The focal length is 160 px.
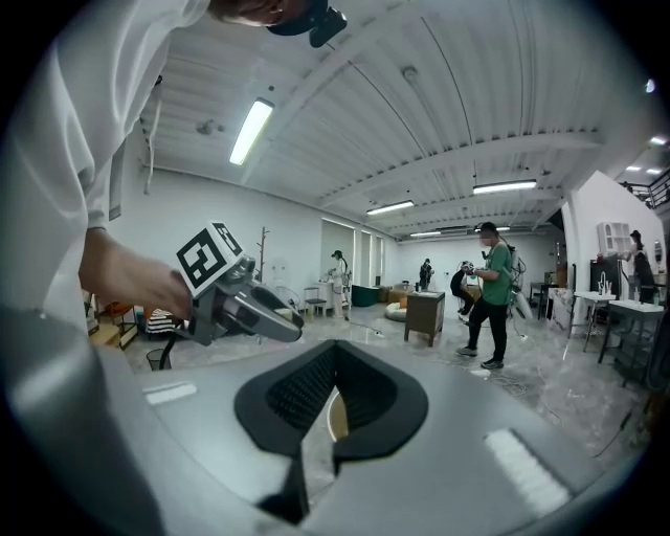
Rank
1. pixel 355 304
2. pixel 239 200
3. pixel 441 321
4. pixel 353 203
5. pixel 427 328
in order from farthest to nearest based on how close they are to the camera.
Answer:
pixel 355 304 → pixel 353 203 → pixel 239 200 → pixel 441 321 → pixel 427 328

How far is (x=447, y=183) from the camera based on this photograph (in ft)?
8.658

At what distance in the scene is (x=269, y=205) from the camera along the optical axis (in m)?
3.182

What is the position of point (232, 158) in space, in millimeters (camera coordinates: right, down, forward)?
(-1394, -1426, 1658)

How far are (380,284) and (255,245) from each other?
13.746ft

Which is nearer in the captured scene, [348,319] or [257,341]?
[257,341]

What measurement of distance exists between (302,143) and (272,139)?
492 mm

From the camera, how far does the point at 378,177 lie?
8.593 ft

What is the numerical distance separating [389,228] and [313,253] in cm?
316.6

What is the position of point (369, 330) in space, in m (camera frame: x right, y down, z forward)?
(0.606, 1.231, 2.780)

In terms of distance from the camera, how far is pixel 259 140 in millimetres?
1625

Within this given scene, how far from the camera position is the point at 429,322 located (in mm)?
2032

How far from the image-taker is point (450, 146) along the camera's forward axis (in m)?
1.645

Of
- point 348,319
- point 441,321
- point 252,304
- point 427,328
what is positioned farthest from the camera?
point 348,319

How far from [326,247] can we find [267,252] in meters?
1.674

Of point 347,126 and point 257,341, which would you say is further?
point 257,341

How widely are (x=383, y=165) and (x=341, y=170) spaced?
0.742m

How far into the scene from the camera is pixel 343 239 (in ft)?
15.930

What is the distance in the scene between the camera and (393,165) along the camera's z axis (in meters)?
2.366

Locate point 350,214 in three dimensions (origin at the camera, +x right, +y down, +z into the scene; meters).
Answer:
(0.413, -1.526, 4.628)

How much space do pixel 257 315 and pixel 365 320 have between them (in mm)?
3450

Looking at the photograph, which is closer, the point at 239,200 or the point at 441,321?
the point at 441,321

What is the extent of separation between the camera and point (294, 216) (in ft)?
11.842
